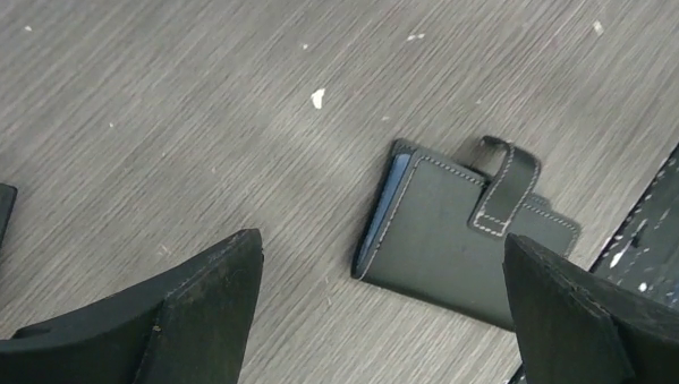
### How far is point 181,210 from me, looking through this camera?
24.2cm

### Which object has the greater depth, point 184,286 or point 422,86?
point 422,86

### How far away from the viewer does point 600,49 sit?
29.0cm

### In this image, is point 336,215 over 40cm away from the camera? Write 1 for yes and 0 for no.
0

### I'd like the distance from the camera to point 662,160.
30.1cm

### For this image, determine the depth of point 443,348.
27.2cm

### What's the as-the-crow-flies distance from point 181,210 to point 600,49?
26.2cm

